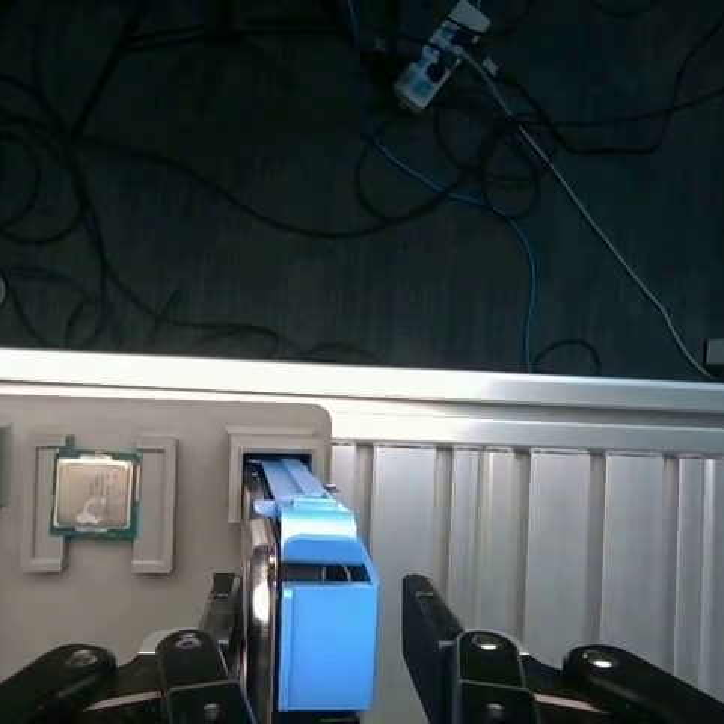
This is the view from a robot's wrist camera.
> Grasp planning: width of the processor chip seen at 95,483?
roughly 3.5 cm
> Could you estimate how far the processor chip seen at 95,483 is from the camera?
roughly 25.7 cm
